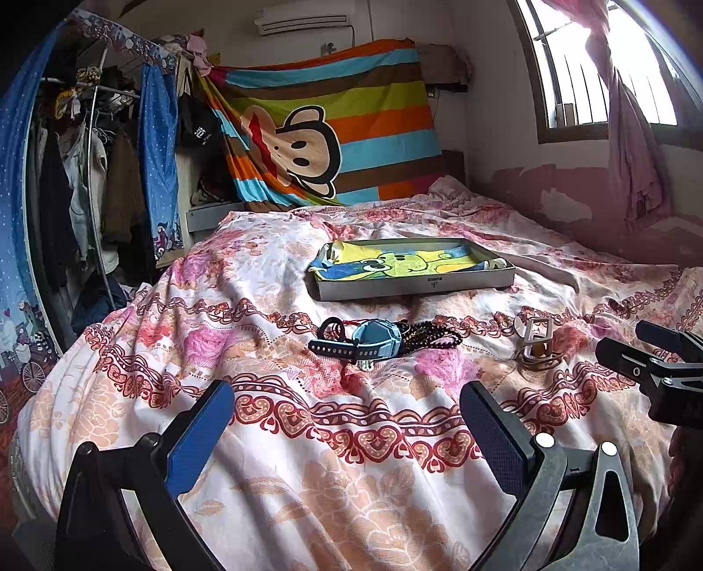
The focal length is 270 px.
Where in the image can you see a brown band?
(537, 341)

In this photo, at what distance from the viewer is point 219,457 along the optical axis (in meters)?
0.13

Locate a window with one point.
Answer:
(593, 75)

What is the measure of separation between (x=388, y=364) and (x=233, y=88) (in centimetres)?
191.4

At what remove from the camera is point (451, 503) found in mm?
126

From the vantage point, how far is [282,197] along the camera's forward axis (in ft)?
4.91

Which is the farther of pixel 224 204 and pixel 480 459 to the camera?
pixel 224 204

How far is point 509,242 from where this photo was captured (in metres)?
0.82

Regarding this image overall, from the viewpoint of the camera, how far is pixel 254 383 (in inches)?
7.75

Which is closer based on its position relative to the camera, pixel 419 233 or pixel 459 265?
pixel 459 265

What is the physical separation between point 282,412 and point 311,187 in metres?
1.68

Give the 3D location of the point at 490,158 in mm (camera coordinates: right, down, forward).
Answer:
(988, -1018, 1471)

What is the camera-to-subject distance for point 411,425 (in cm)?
18.9

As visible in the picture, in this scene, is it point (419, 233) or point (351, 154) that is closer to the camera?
point (419, 233)

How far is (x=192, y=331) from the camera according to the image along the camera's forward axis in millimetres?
293

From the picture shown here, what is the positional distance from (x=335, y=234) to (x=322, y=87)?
1271 millimetres

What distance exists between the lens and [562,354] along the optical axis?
221 mm

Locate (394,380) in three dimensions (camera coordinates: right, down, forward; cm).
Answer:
(4.4, 6.8, 24.2)

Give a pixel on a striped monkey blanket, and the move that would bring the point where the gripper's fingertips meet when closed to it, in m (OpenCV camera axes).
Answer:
[325, 128], offset (-0.142, -1.214, 1.374)

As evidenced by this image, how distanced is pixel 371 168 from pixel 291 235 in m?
1.32

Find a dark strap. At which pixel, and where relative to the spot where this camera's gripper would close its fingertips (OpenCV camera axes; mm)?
(334,348), offset (-14, 11, 160)

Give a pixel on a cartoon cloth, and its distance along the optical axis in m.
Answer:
(399, 265), 0.550 m
